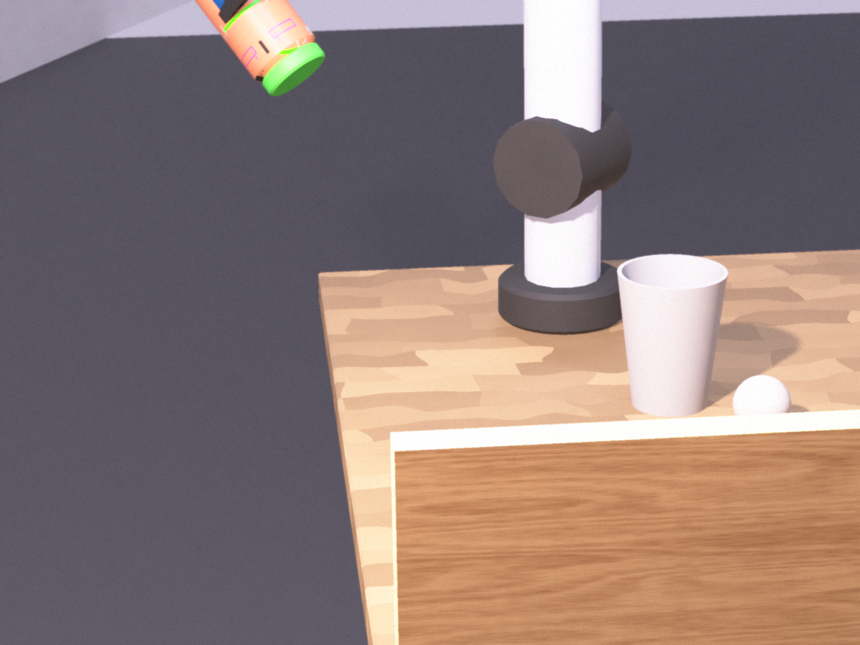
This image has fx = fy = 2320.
| farther item, the ball located at (762,397) vs the jar located at (269,41) | the jar |
| range to the surface at (832,93) | 5.32 m |
| the surface at (588,201)-the surface at (271,185) closer to camera | the surface at (588,201) |
| depth to the surface at (733,301) | 1.99 m |
